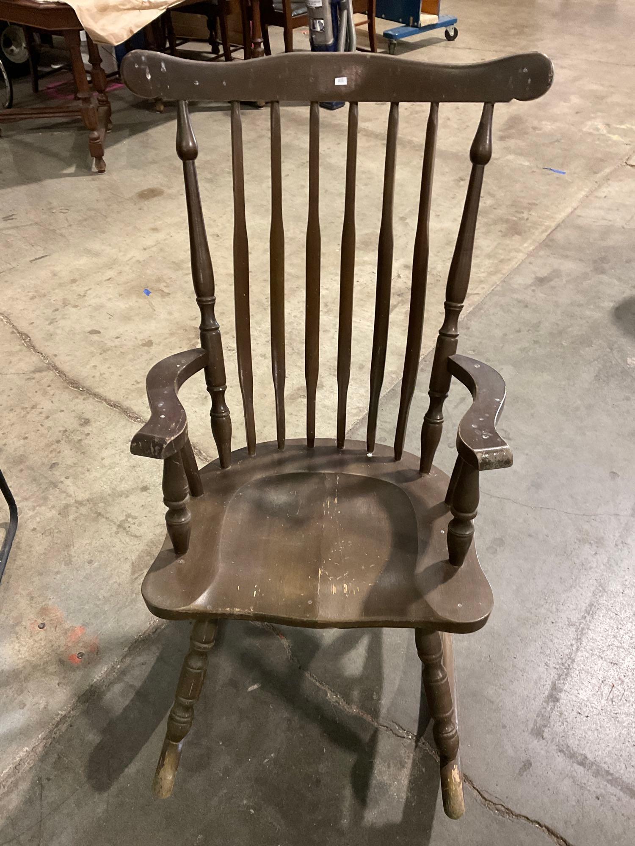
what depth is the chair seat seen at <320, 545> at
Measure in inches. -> 61.1 in.
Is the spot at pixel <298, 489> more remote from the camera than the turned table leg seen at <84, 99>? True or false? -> False.
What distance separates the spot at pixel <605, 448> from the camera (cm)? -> 230.9 cm.
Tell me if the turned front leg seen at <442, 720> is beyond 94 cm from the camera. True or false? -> True.
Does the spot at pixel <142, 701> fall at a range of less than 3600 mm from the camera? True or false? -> True.
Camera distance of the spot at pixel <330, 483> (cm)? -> 166.8 cm.
